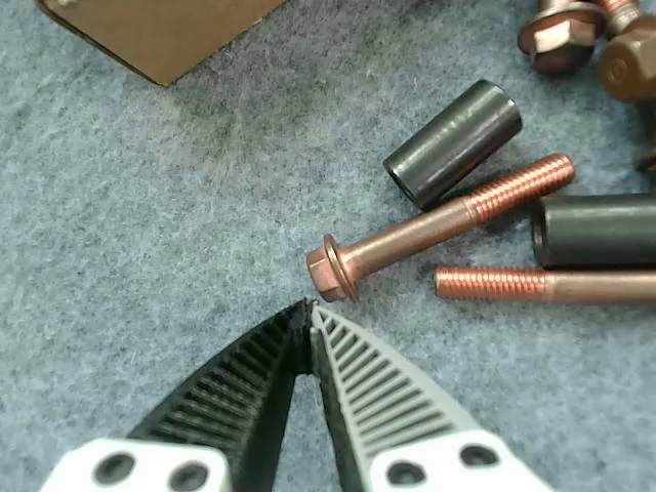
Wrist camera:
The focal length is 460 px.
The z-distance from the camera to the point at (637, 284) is 4.5 inches.
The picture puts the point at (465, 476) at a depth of 2.8 inches.
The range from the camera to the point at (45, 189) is 6.6 inches.
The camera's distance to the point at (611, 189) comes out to 4.9 inches.
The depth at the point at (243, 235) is 5.8 inches.
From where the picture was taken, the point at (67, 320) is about 6.3 inches away.
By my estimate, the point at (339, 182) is 5.6 inches from the camera.
